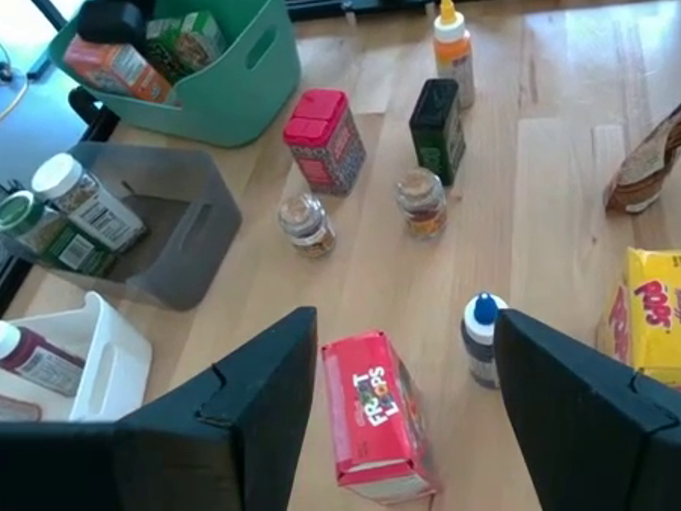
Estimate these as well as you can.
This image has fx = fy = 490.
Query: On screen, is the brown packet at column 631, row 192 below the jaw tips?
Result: no
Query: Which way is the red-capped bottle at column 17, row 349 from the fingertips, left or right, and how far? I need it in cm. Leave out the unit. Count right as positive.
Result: -28.1
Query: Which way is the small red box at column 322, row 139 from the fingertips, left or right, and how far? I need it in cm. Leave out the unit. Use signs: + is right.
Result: -4.4
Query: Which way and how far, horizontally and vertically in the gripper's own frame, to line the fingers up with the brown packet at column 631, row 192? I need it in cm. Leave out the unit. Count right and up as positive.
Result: (+20.2, -3.7)
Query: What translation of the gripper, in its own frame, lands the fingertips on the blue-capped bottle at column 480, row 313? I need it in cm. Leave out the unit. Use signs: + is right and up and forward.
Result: (+6.0, -8.0, +15.8)
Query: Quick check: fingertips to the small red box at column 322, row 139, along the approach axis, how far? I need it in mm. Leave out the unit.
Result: 341
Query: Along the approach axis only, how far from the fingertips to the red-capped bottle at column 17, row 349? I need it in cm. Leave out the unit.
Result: 23.3
